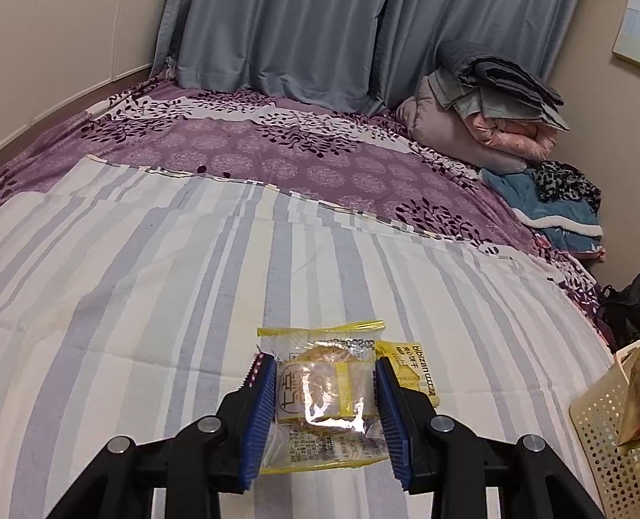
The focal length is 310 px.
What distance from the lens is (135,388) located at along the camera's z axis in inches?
7.85

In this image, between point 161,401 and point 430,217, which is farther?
point 430,217

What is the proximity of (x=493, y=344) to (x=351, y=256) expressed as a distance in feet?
0.720

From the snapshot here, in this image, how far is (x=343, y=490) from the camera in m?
0.180

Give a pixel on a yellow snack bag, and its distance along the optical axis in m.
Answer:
(415, 369), 0.267 m

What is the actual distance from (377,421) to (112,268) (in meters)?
0.322

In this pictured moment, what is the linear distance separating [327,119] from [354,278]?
0.910m

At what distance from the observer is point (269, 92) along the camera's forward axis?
1.192m

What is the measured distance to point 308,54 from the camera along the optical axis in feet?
3.643

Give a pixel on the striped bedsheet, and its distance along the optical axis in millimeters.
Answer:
(124,311), 251 millimeters

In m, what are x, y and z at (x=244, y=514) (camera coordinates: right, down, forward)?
(-0.052, 0.168, 0.150)

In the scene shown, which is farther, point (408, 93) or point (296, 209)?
point (408, 93)

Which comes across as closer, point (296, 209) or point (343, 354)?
point (343, 354)

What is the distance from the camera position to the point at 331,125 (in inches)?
41.63

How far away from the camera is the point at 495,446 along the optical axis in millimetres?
61

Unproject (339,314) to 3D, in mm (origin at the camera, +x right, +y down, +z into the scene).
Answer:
(20, 57, 320)

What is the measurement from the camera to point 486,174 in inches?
43.03

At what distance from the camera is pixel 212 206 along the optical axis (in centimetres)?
51.6

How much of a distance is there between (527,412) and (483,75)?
111.7cm
